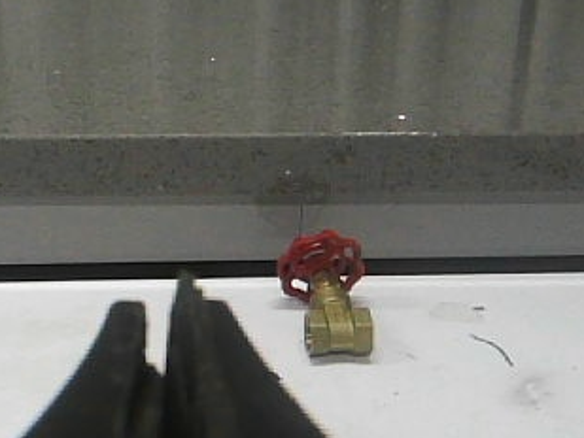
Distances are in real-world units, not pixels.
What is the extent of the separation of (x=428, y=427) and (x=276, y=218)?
0.18 meters

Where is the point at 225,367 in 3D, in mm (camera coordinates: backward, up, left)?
(-102, -16, 7)

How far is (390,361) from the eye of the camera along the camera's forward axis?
1.693 ft

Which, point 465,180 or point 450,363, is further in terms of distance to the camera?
point 465,180

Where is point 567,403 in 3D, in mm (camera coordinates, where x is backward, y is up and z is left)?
(-491, -90, -135)

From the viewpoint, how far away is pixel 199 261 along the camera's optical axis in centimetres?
60.4

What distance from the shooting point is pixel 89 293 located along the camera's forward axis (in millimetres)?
566

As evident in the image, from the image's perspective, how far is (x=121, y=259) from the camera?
59.2cm

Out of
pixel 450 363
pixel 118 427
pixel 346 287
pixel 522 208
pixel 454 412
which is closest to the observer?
pixel 118 427

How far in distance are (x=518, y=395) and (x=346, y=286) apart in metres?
0.12

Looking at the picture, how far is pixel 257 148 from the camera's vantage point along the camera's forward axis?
57.1 cm

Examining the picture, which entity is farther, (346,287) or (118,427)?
(346,287)

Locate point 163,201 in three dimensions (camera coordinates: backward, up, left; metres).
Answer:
(-0.577, 0.011, 0.080)

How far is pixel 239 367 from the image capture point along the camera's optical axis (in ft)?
0.34

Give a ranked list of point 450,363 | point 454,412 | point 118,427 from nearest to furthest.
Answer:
point 118,427
point 454,412
point 450,363

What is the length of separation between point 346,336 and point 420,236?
13.3 centimetres

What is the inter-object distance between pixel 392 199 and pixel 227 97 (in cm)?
13.5

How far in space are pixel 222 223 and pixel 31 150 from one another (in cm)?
12.9

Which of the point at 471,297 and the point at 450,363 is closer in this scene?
the point at 450,363

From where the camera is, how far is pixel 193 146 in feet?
1.85

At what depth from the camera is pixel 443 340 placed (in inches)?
21.27

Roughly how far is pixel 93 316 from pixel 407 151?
0.708ft

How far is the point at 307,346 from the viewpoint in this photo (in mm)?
516
